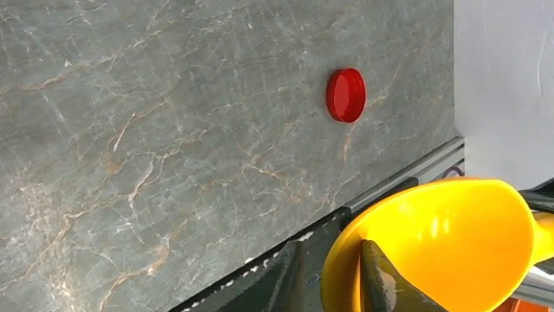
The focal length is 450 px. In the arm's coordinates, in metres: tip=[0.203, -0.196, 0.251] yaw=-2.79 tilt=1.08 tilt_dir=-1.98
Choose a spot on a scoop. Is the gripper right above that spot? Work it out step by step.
Scoop: at (459, 234)
Going straight down, the gripper lands at: (41, 177)
Offset right in the image ≈ 0.060 m
Offset up in the image ≈ -0.007 m
Image right, in the arm's axes = (cos(yaw), sin(yaw)) = (cos(-2.79), sin(-2.79)) = (-0.939, -0.344)
Image up, in the arm's axes = (-sin(yaw), cos(yaw)) = (0.344, -0.939)
Move = offset right × image right + offset up × image up = 0.060 × (-0.939, -0.344) + (-0.007) × (0.344, -0.939) = (-0.059, -0.014) m
Goal = tip + move = (0.203, -0.196) + (-0.059, -0.014) = (0.144, -0.210) m
Distance to move = √((-0.059)² + (-0.014)²) = 0.061 m
Lined up (within 0.02 m)? 0.061 ≥ 0.02, so no
